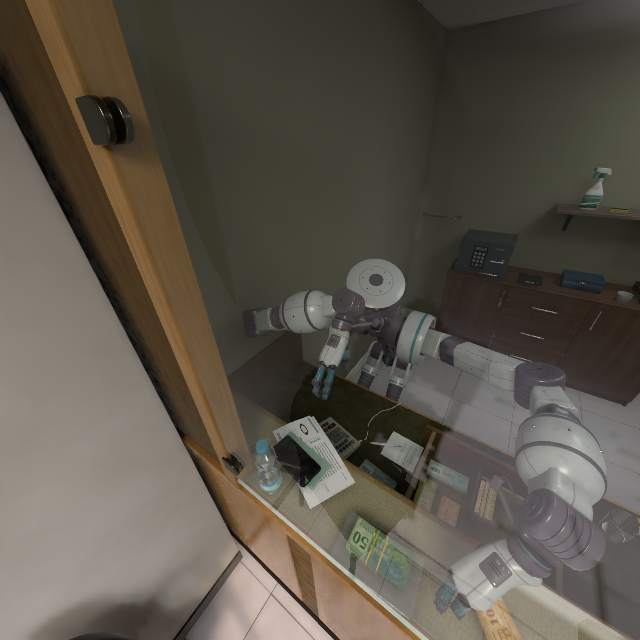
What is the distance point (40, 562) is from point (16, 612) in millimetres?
121

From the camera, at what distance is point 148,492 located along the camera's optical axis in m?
0.882

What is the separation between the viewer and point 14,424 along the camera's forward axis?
21.98 inches

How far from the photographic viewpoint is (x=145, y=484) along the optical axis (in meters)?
0.863

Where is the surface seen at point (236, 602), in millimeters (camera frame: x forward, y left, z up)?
(1374, 418, -1416)

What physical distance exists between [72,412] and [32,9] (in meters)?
0.700

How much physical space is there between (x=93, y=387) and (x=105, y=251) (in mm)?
335

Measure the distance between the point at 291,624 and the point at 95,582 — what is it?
0.984 m

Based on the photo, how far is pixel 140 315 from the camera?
2.055 feet

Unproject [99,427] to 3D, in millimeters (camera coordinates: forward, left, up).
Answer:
(697, 561, -273)

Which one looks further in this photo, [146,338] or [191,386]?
[146,338]

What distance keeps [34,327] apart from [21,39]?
17.98 inches

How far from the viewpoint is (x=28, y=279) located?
0.513 meters

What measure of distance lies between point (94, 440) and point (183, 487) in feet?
1.445

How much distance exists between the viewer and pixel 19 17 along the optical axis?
34.3 centimetres

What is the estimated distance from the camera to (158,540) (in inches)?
38.53

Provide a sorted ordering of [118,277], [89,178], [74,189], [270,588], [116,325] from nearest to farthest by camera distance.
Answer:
[89,178], [74,189], [118,277], [116,325], [270,588]

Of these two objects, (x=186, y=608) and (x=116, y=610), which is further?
(x=186, y=608)

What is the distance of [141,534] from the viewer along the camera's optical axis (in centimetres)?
90.8

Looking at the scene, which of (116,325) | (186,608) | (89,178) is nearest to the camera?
(89,178)

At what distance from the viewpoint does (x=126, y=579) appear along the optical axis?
2.991 feet

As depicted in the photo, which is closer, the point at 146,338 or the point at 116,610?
the point at 146,338

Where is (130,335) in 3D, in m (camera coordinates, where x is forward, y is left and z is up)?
(0.760, 0.525, -0.043)
